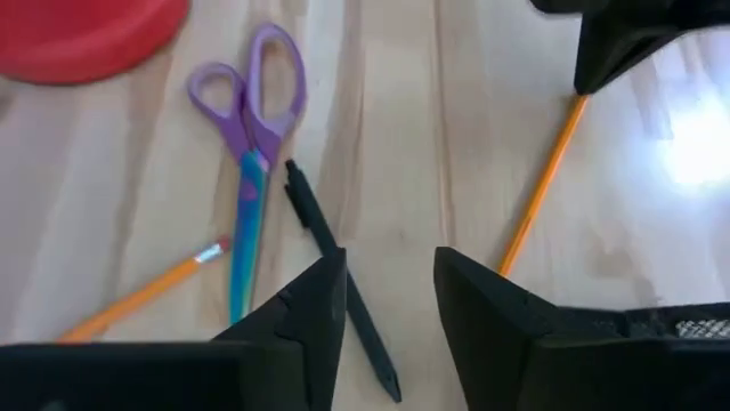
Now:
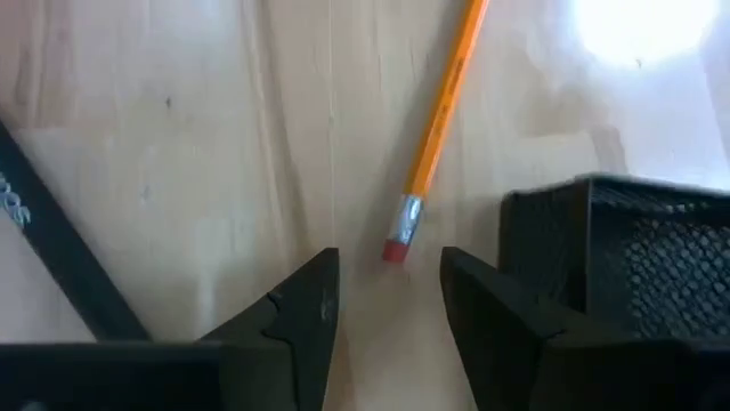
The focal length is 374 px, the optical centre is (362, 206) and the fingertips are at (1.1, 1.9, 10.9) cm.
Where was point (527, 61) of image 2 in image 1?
[593, 231]
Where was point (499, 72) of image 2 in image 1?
[575, 237]
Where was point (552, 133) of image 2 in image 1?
[608, 277]
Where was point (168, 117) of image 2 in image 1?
[400, 242]
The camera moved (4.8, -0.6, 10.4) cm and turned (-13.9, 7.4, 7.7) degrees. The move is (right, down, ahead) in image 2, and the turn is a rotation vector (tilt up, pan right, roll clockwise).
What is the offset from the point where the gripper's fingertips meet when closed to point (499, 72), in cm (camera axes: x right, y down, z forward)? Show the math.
In image 1: (575, 237)
Lens distortion: small
With the camera's turn undone = (575, 237) rotated by (13.9, -7.4, -7.7) degrees = (514, 122)
Disparity in y = 122 - 72 = 50 px
Pixels from centre = 122 - 206 = -84 px
Depth = (focal length * move down - pixels from centre * move ahead) / disparity = (374 * (-0.6) - (-84) * 10.4) / 50 = (-224.4 - (-873.6)) / 50 = 649.2 / 50 = 13.0 cm
Right of the camera = (x - centre x) * depth / focal length = (499 - 362) * 13.0 / 374 = 4.8 cm
Down from the camera = (y - centre y) * depth / focal length = (72 - 206) * 13.0 / 374 = -4.7 cm
Offset = (right, down, depth) - fingertips = (4.8, -4.7, 13.0) - (1.1, 1.9, 10.9) = (3.7, -6.6, 2.1) cm
Would the fingertips close on that exact spot? no
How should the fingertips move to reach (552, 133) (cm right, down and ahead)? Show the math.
In image 1: (608, 277)
Lens distortion: small, but the shift is too small to rely on once the turn is undone
Depth by eye ≈ 12.4 cm
Right of the camera = (x - centre x) * depth / focal length = (552 - 362) * 12.4 / 374 = 6.3 cm
Down from the camera = (y - centre y) * depth / focal length = (133 - 206) * 12.4 / 374 = -2.4 cm
Offset = (right, down, depth) - fingertips = (6.3, -2.4, 12.4) - (1.1, 1.9, 10.9) = (5.2, -4.3, 1.5) cm
Would the fingertips close on that exact spot? no
